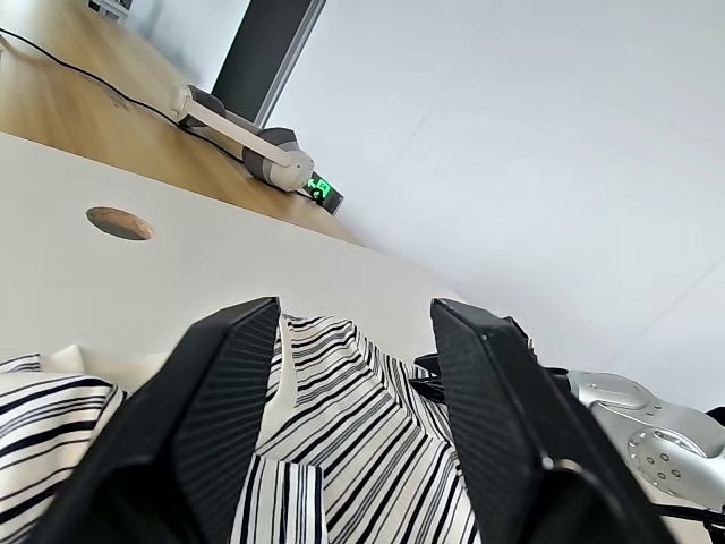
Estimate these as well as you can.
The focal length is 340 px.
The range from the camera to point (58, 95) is forty-four centimetres.
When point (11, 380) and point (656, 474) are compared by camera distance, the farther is point (656, 474).
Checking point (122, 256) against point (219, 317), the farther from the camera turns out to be point (122, 256).
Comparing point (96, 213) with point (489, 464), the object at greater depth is point (96, 213).
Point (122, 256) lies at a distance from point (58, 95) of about thirty-five centimetres.
